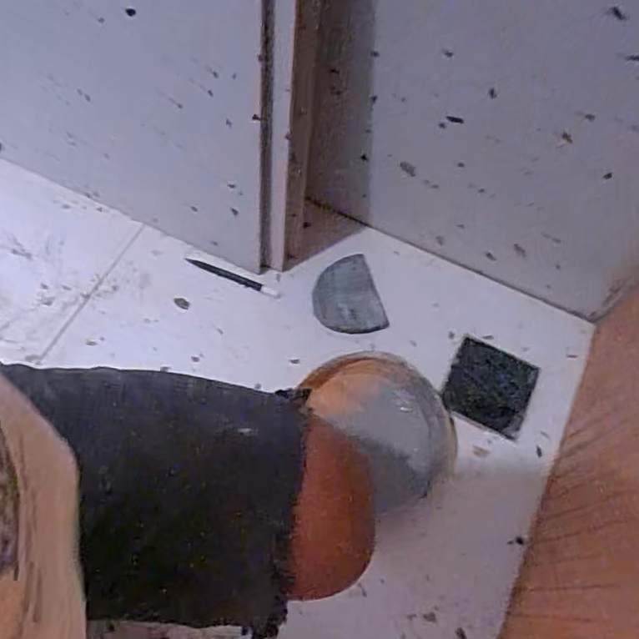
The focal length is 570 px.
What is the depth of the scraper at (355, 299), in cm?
76.0
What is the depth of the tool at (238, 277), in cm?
77.9
